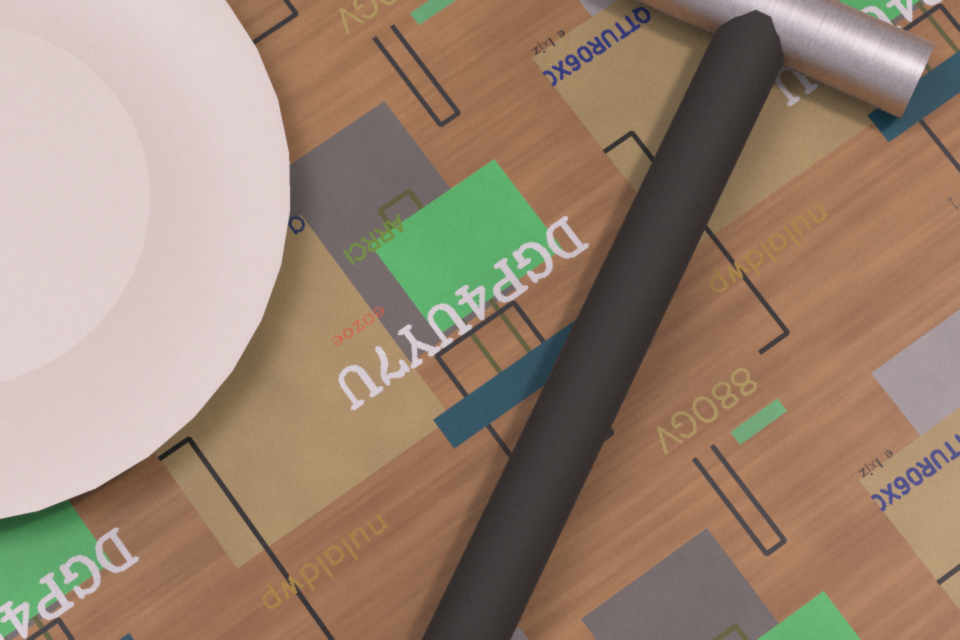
**In the actual world, the spot at (374, 589) is how far from the spot at (643, 308)? No need to be exact.**
5 inches

**In the actual world, the spot at (54, 382) is how far from the spot at (873, 531)? No need to be exact.**
10 inches

**In the actual world, the spot at (774, 340) is how far from the spot at (602, 426)? No need to be exact.**
3 inches

**Estimate the camera's range to the spot at (54, 382). No need to be exact.**
33 inches

**For this image, determine the depth of the spot at (374, 589). No need to be exact.**
33 inches

**How far back from the lens is the spot at (527, 270)? No need to be exact.**
34 inches

